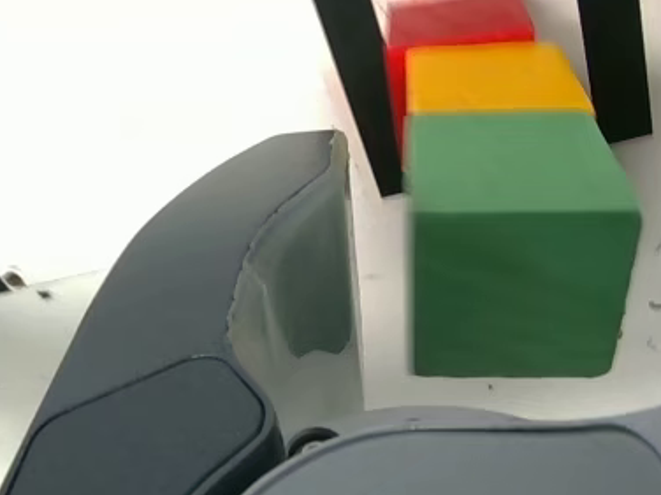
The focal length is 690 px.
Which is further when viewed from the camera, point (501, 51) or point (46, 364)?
point (46, 364)

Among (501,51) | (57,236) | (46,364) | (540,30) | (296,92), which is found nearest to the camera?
(501,51)

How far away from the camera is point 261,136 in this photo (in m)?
0.245

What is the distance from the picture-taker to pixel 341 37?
22.0 cm

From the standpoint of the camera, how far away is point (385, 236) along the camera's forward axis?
26.6 centimetres

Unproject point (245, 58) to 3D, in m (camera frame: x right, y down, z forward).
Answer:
(-0.029, -0.064, 0.228)

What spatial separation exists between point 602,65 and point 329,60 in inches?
3.50

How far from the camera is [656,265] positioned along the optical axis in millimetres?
262

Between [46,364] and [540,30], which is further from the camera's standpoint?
[46,364]

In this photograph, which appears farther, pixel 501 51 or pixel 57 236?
pixel 57 236

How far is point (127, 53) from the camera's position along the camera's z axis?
0.755 ft

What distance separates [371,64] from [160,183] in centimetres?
9.4

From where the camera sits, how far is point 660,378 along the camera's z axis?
29.6cm

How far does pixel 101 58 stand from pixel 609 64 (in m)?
0.170

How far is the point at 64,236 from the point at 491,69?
194 mm

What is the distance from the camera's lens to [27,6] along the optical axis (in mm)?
223

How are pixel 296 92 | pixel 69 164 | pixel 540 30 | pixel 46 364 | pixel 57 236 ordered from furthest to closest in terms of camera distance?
pixel 46 364, pixel 57 236, pixel 69 164, pixel 296 92, pixel 540 30

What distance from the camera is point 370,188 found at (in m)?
0.254

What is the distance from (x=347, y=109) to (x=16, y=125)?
122mm

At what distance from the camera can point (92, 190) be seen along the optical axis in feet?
0.870

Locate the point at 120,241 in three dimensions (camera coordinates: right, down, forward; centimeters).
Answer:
(-8.5, -0.3, 27.9)

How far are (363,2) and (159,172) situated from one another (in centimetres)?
10.1

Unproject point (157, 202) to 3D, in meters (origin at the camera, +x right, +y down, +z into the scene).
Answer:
(-0.067, -0.018, 0.266)
